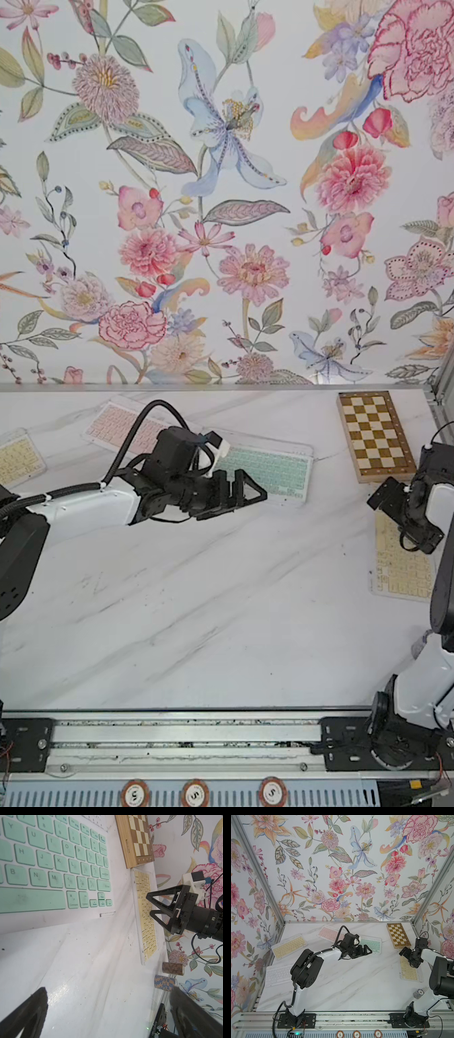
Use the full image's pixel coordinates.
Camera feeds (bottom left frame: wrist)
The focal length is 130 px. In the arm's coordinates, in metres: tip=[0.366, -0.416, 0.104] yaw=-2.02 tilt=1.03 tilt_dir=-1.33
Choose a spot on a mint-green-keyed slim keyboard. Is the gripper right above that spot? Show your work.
Mint-green-keyed slim keyboard: at (9, 863)
Where the gripper would land: (51, 974)
Offset right in the image ~ -0.054 m
Offset up in the image ~ 0.096 m
Image right, in the arm's axes = (cos(yaw), sin(yaw)) = (cos(-2.02), sin(-2.02)) = (-0.434, -0.901)
Image up, in the arm's axes = (-sin(yaw), cos(yaw)) = (0.901, -0.434)
Move = offset right * image right + offset up * image up = -0.054 * (-0.434, -0.901) + 0.096 * (0.901, -0.434) = (0.110, 0.007) m
Target = tip + move = (0.366, -0.416) + (0.110, 0.007) = (0.476, -0.409) m
Length of the move = sqrt(0.110**2 + 0.007**2) = 0.110 m
Lined up (within 0.02 m)? 0.110 >= 0.02, so no
